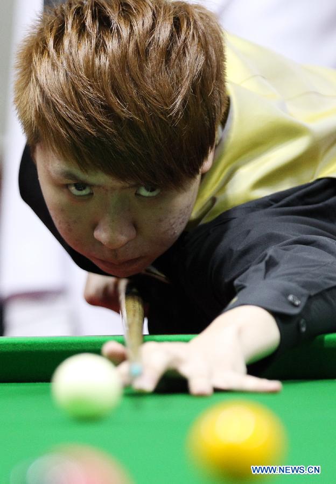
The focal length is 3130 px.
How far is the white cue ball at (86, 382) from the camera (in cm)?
237.5
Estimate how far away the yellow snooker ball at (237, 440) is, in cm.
230.0
